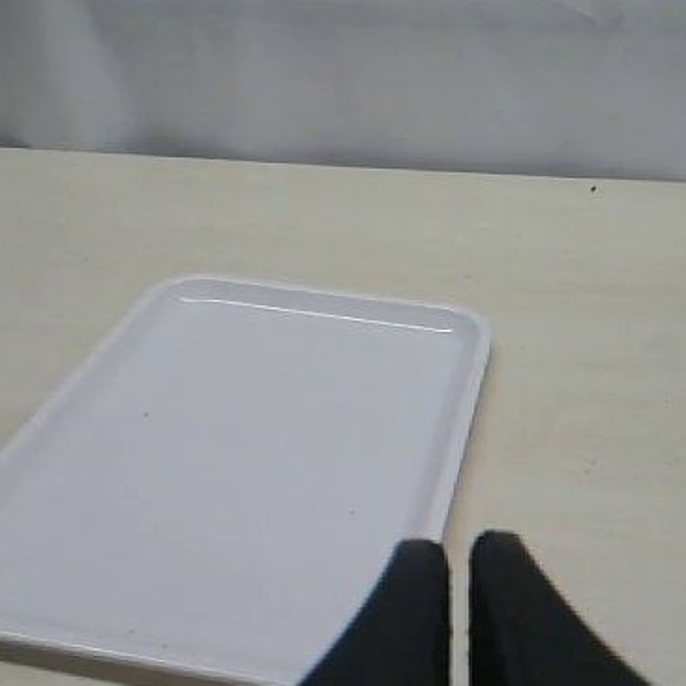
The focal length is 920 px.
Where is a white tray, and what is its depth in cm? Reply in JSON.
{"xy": [195, 514], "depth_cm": 39.0}
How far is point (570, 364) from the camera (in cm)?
48.6
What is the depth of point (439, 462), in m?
0.419
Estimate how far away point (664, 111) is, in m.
0.655
